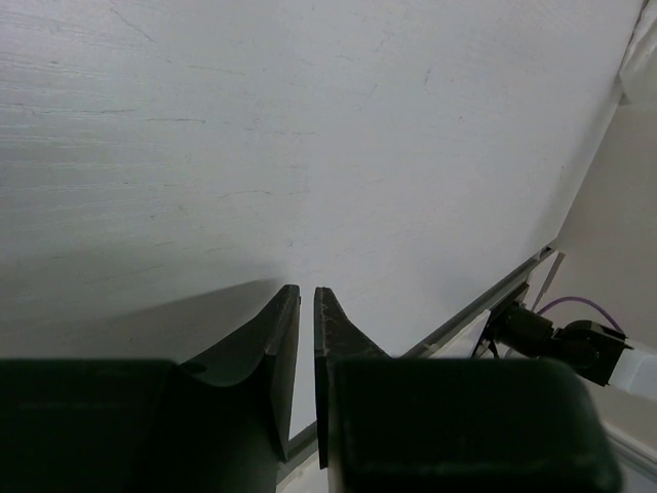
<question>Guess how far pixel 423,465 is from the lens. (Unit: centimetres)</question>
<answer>3.0 cm</answer>
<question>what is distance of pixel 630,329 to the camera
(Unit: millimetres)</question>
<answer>751 mm</answer>
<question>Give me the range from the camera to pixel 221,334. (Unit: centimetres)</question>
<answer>14.9 cm</answer>
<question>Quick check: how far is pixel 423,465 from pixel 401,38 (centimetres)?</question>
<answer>16.1 cm</answer>
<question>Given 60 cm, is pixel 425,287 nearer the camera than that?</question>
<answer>yes</answer>
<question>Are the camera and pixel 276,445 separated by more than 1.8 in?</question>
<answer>yes</answer>
